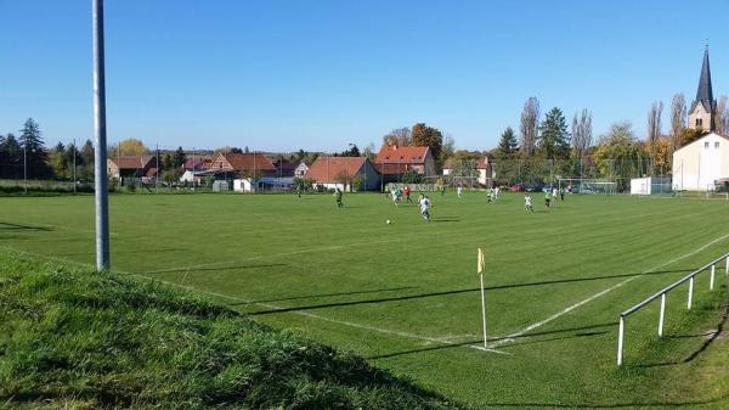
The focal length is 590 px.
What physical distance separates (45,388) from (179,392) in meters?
0.80

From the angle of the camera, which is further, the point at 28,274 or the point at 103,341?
the point at 28,274

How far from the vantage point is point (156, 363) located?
4195 millimetres

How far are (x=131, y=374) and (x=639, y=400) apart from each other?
721cm

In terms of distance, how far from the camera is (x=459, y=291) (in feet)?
49.5

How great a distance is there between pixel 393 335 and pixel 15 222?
28193mm

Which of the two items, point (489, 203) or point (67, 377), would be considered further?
point (489, 203)

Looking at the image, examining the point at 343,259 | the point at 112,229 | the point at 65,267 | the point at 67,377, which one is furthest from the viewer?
the point at 112,229

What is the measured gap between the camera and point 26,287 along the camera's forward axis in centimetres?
533

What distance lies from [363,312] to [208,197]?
58.8m

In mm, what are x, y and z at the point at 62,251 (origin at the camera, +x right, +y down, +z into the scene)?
(-10729, 1641, 20906)

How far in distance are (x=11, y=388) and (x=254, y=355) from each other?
5.44 ft

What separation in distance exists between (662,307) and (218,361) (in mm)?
9251

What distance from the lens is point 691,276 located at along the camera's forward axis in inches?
512

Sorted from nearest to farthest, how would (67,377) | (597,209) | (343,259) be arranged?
(67,377)
(343,259)
(597,209)

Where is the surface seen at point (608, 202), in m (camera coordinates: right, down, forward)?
(26.47, -0.26, 63.94)

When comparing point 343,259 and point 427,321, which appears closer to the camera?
point 427,321

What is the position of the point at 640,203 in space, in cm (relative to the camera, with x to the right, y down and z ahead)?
(2922, -13, 6219)

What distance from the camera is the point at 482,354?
10.2 m

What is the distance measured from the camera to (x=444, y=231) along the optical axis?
29.9m

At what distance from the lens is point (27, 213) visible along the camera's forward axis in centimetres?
3788

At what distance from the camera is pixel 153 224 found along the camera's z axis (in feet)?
105

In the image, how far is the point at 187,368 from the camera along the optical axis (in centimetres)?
422
